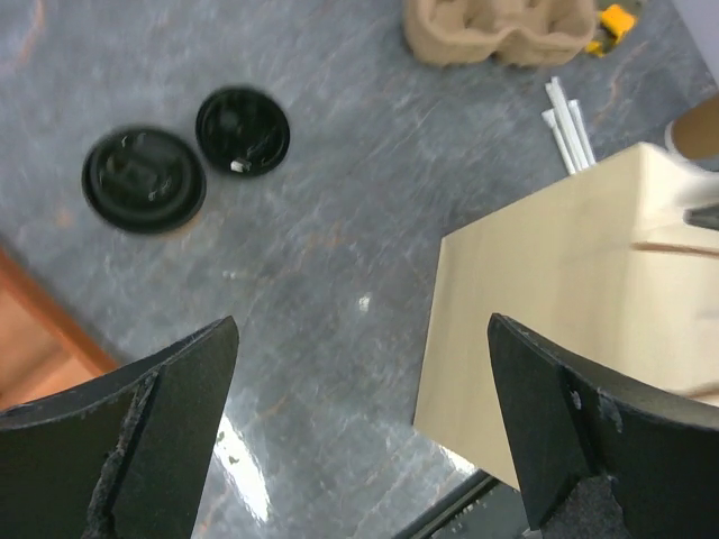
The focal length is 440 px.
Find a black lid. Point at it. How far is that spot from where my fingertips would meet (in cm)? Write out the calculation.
Where the fingertips would meet: pixel (361, 326), depth ≈ 14.9 cm
Black lid: pixel (240, 128), depth ≈ 44.3 cm
Forward = object depth - fingertip depth = 44.3 - 14.9 = 29.4 cm
Right of the fingertips ≈ -12.4 cm
Down from the fingertips ≈ -16.2 cm
Total distance = √(forward² + right² + down²) = √(29.4² + (-12.4)² + (-16.2)²) = 35.8 cm
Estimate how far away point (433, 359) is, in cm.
45.8
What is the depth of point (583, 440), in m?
0.085
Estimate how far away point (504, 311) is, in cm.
33.6
